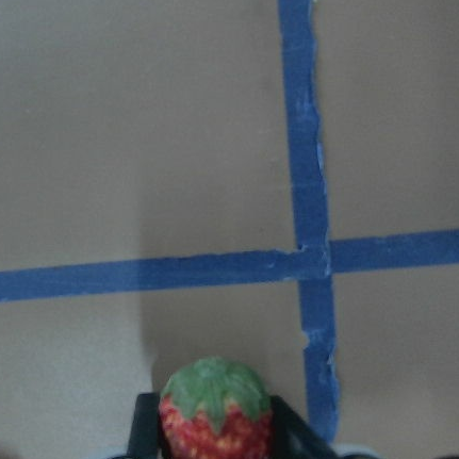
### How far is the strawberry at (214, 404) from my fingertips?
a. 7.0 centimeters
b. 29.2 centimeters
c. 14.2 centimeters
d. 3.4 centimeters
d. 3.4 centimeters

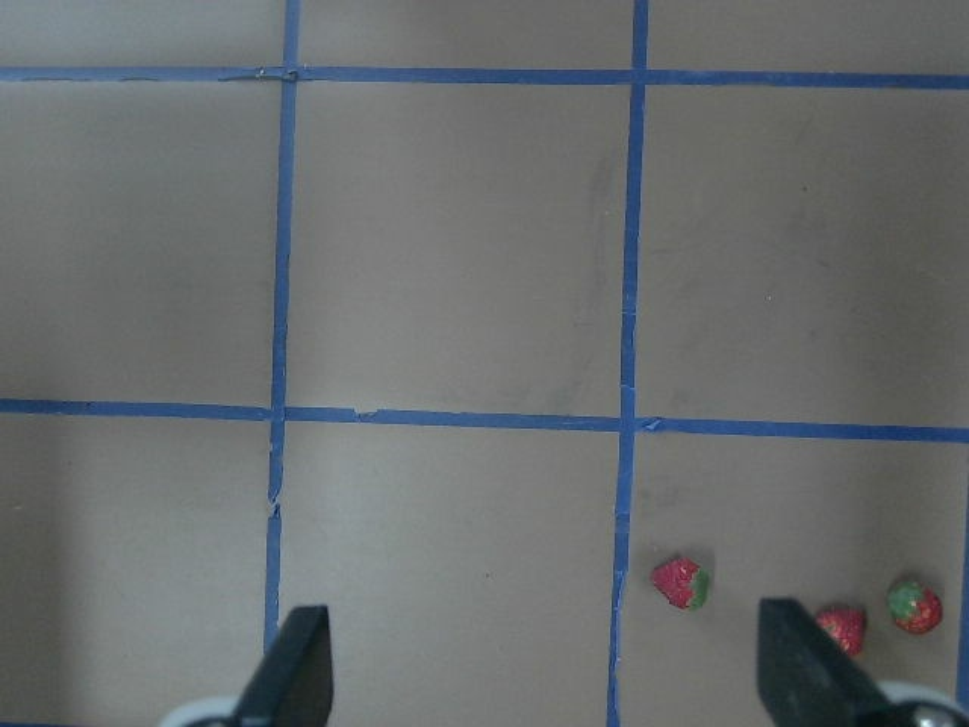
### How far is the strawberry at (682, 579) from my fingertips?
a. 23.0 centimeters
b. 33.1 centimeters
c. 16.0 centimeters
b. 33.1 centimeters

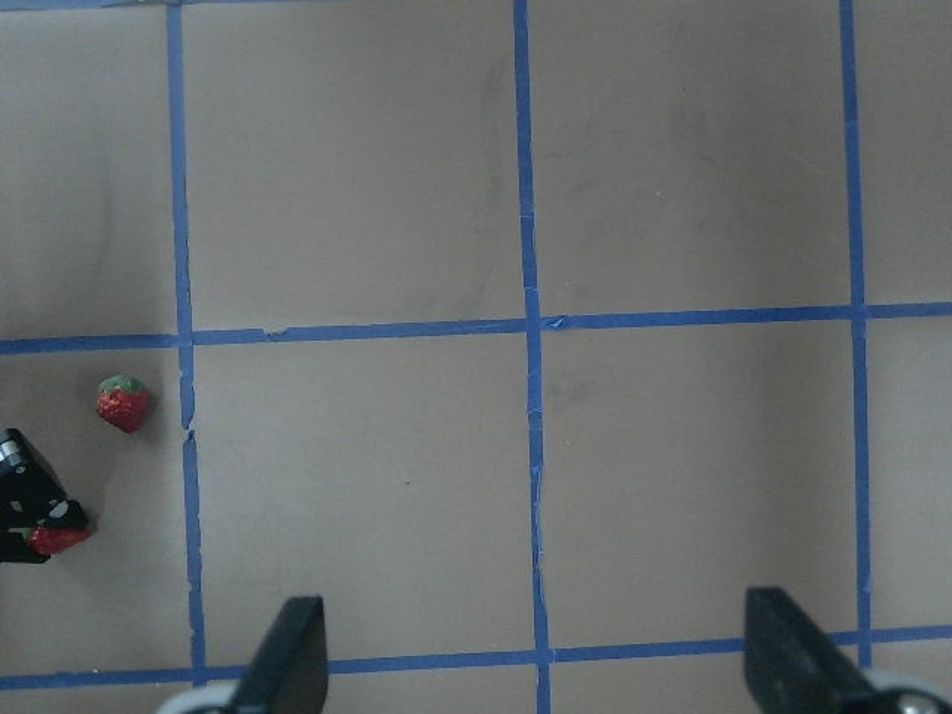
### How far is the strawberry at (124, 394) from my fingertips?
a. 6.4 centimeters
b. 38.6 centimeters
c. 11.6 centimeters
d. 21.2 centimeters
b. 38.6 centimeters

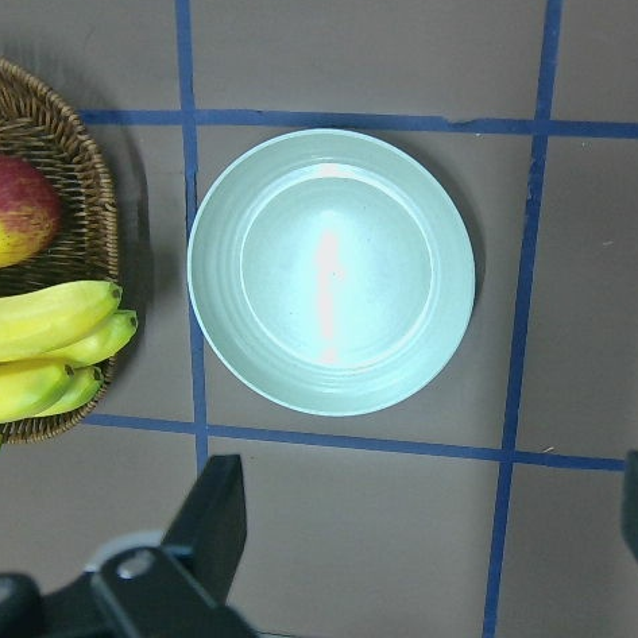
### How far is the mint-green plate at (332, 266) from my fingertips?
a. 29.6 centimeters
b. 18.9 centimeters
a. 29.6 centimeters

